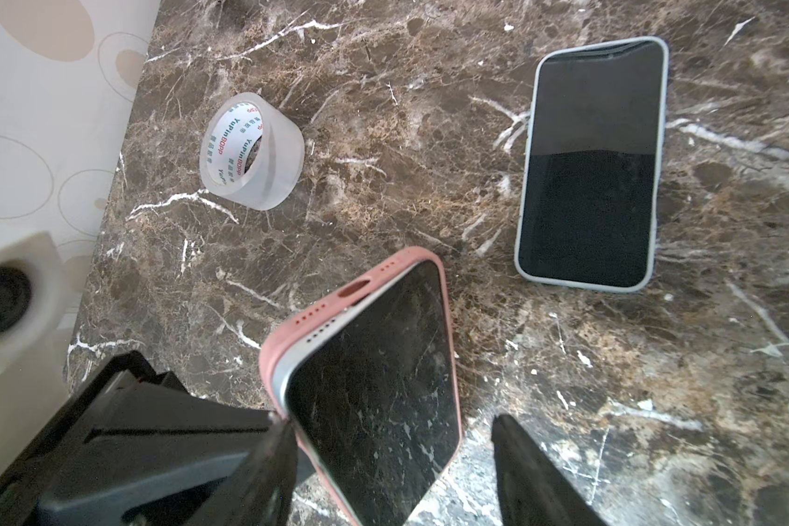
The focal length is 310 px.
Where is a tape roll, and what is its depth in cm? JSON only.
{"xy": [242, 132], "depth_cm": 33.7}
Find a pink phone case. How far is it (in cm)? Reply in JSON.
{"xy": [372, 281], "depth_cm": 10.5}
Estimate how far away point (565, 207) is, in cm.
20.1
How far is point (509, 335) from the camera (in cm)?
21.3
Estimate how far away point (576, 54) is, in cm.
21.2
